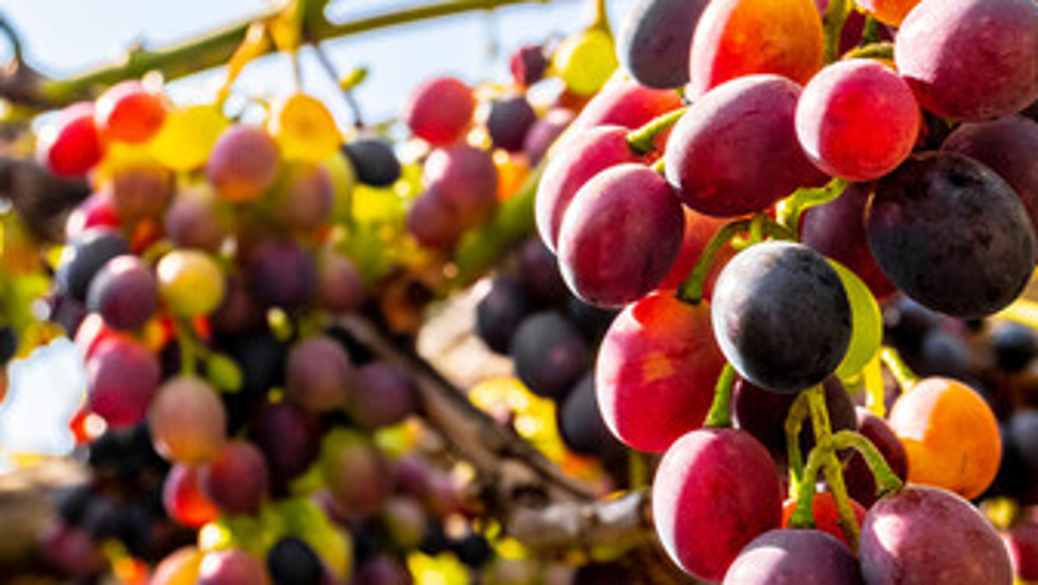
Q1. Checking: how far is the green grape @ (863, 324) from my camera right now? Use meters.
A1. 0.254 m

